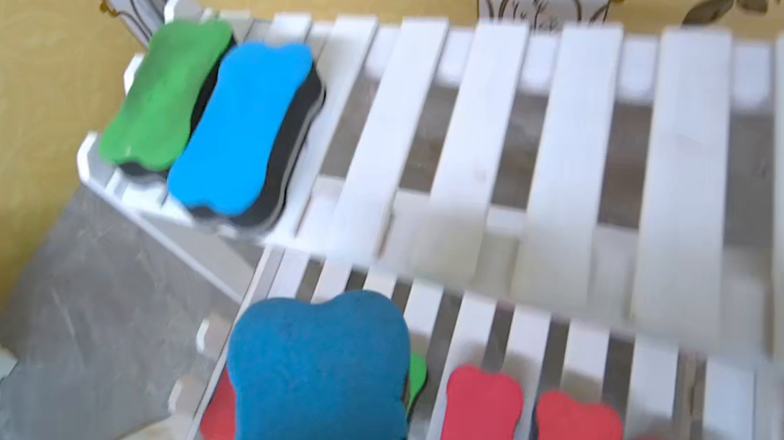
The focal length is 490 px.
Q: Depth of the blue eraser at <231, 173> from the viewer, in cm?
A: Roughly 17.1 centimetres
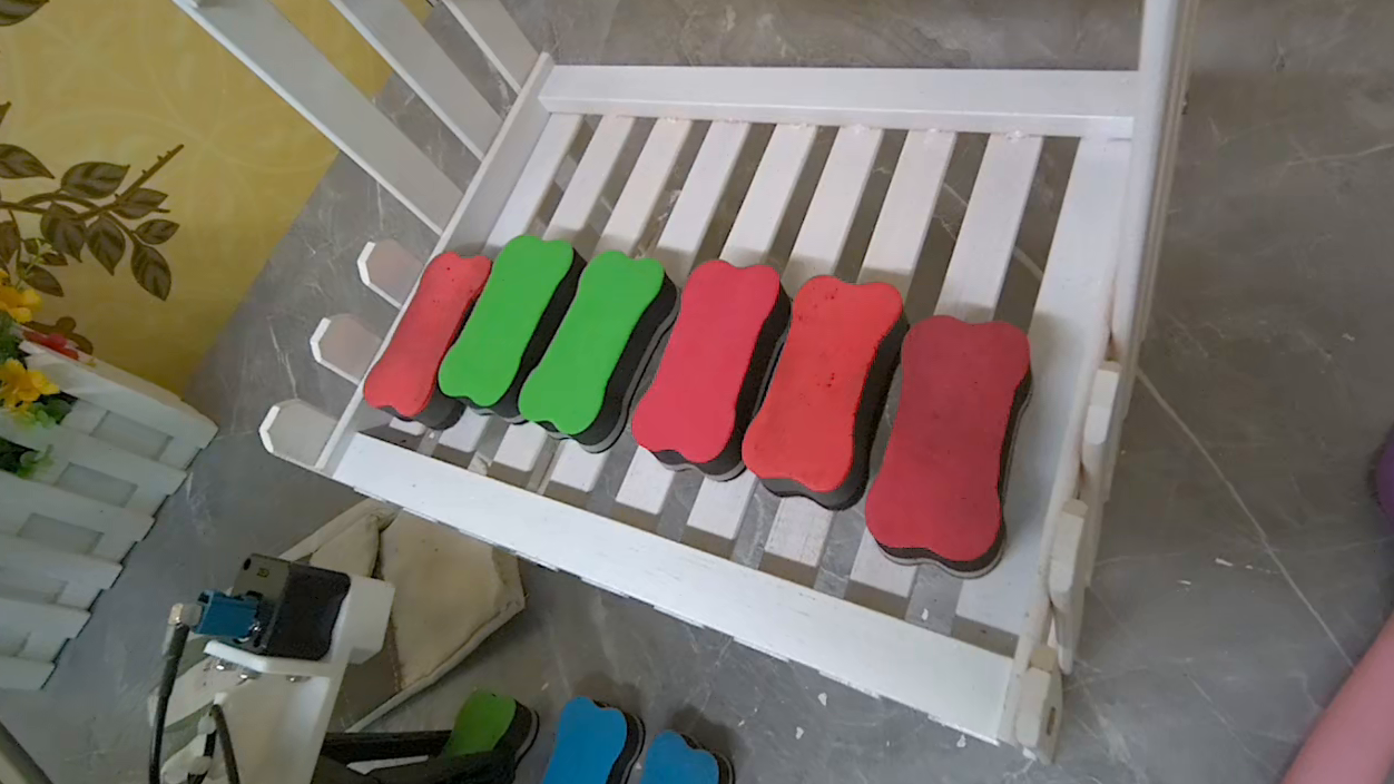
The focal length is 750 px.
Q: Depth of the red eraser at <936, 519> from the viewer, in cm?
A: Roughly 21.3 centimetres
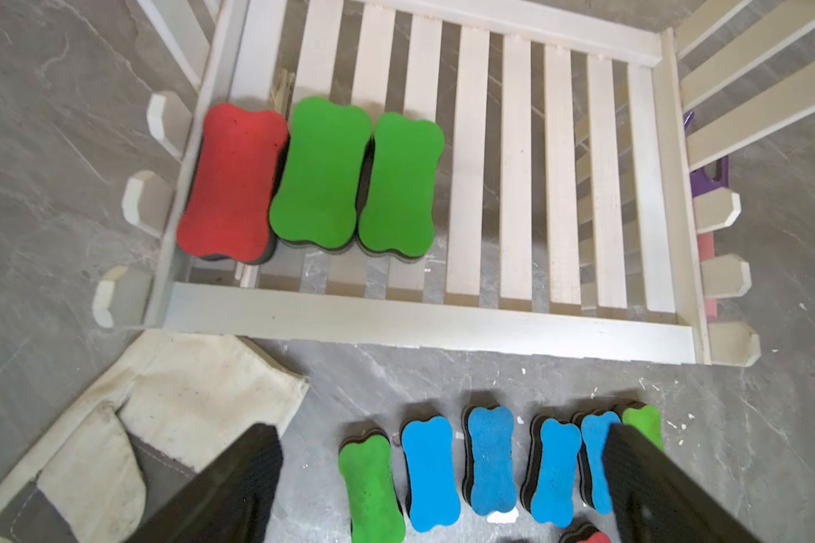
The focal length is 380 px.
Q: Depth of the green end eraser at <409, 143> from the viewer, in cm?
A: Roughly 19.5 centimetres
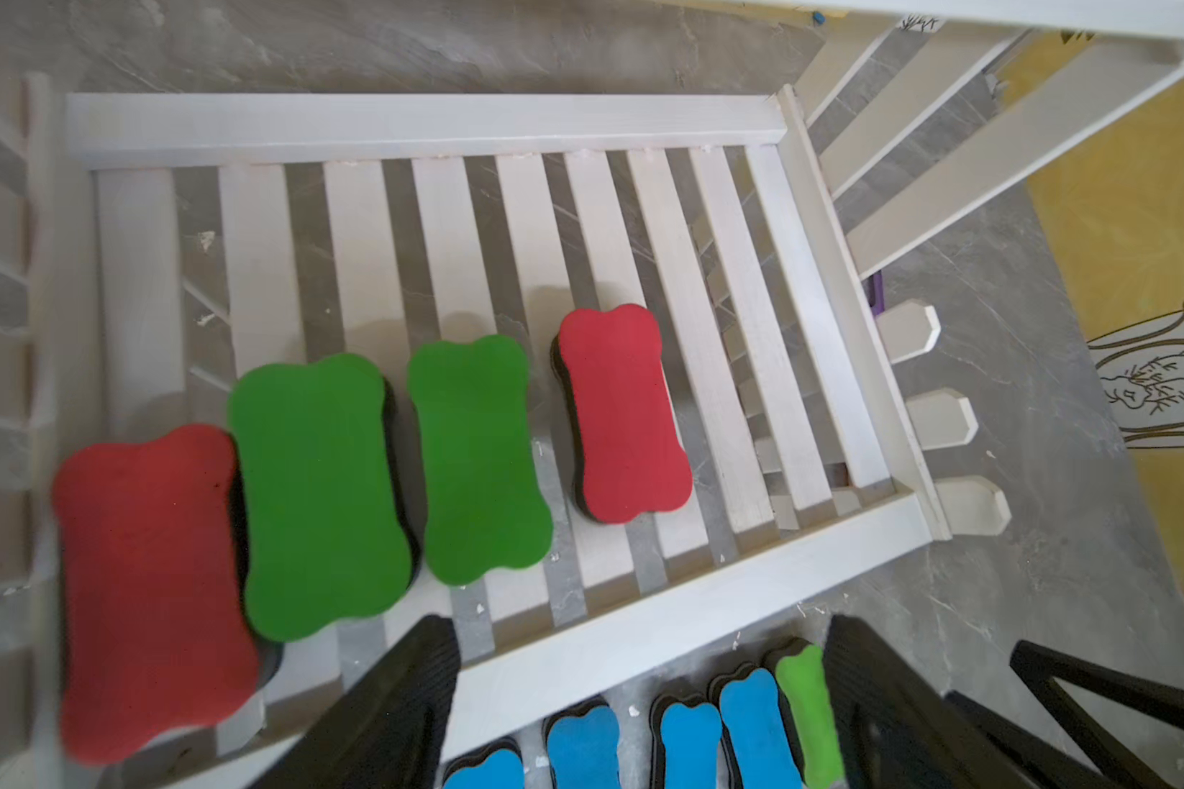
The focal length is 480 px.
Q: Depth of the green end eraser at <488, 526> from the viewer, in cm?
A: Roughly 14.5 centimetres
